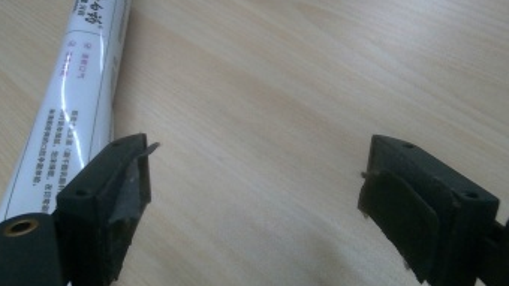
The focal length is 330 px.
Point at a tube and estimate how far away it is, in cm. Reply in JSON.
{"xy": [72, 129], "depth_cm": 13.1}
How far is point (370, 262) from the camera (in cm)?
12.5
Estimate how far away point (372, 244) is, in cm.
12.9
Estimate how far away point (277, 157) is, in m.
0.15
